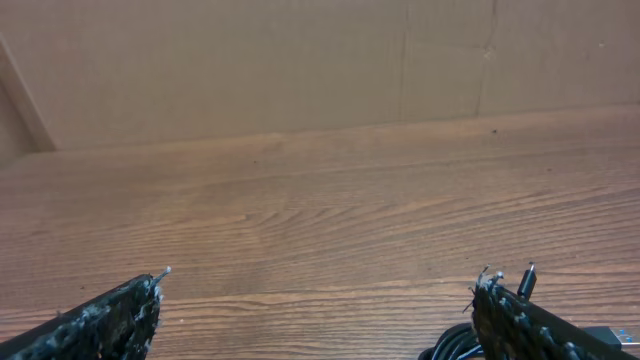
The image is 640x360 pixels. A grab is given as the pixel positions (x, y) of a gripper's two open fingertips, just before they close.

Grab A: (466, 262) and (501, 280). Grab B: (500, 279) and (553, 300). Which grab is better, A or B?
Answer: B

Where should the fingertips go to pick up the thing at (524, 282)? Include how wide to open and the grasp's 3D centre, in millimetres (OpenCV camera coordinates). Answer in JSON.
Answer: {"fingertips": [[508, 275], [549, 292]], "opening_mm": 32, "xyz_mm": [182, 90, 282]}

